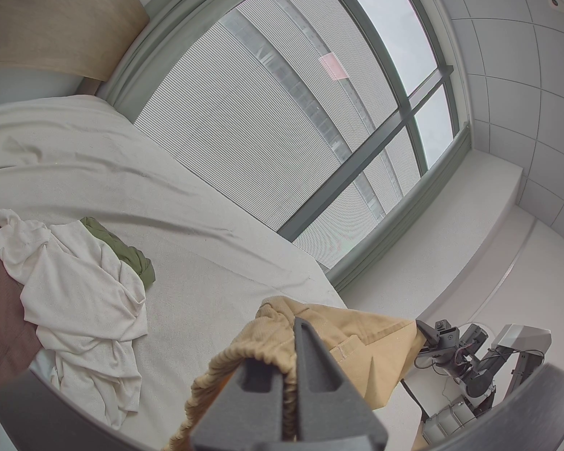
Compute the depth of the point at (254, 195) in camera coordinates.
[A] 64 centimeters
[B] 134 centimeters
B
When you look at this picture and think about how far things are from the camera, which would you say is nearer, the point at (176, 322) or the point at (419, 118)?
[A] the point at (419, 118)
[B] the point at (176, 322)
B
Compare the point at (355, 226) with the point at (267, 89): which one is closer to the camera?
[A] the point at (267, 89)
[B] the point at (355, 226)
A
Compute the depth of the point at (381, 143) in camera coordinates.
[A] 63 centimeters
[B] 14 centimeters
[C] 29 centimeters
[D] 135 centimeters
D
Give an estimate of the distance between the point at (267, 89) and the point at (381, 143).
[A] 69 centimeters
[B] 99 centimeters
B
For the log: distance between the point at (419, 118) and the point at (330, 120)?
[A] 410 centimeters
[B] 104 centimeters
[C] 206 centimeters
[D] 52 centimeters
B
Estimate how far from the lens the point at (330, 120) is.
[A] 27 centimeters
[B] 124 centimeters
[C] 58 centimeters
B
